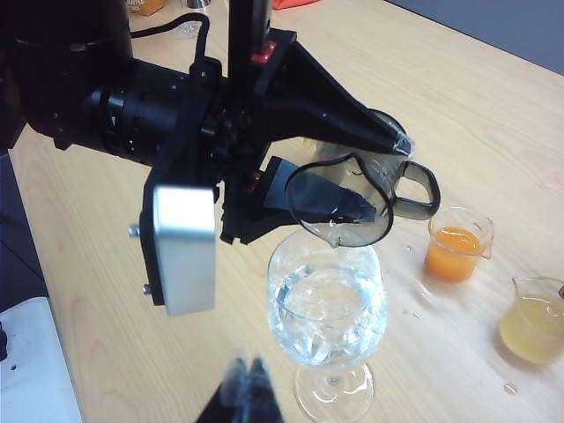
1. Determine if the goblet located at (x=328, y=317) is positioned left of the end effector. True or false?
false
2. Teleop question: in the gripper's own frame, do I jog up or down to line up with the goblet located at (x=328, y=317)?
Move down.
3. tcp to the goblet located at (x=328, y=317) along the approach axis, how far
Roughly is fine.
About 11 cm along the axis.
